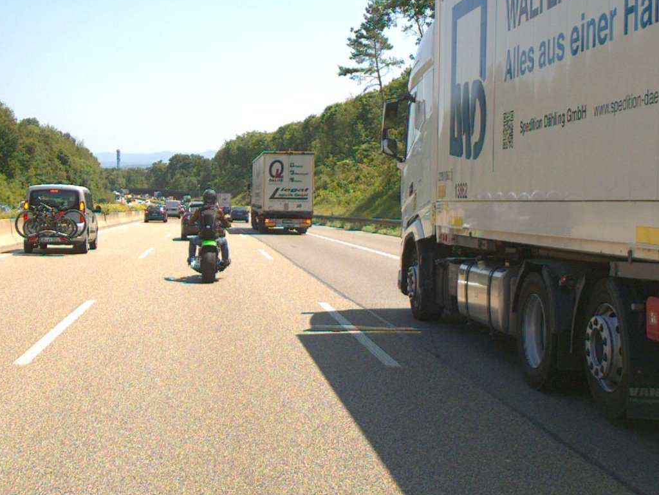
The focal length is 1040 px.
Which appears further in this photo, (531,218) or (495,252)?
(495,252)

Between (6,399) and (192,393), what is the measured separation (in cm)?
144

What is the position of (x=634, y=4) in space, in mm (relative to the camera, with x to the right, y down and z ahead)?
(1970, -1505, 6899)

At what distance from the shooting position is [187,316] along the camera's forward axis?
13.4m

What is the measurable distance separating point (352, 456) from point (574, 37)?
11.7 ft

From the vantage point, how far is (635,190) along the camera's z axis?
270 inches

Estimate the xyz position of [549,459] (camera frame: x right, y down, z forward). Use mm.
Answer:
(1301, 1201, 6424)

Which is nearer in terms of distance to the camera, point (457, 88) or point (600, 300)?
point (600, 300)

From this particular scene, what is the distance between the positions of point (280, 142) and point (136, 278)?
3269 cm

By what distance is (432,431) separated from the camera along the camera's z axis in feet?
23.1

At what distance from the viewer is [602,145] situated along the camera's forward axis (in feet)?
24.3

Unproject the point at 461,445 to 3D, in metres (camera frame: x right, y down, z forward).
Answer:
(0.83, 1.18, 6.72)

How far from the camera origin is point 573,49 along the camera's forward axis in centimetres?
792

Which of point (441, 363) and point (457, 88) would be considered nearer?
point (441, 363)

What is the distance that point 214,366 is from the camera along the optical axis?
950cm

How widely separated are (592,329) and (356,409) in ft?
5.84

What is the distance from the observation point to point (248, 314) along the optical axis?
1376 cm

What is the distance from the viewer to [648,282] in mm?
7082

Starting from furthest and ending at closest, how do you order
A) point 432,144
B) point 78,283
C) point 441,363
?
point 78,283 > point 432,144 > point 441,363

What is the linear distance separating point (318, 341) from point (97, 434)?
4790 millimetres

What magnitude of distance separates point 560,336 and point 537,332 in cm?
74

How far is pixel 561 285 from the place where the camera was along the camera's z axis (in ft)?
27.7

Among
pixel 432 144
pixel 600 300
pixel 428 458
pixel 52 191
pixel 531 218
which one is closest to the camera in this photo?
pixel 428 458
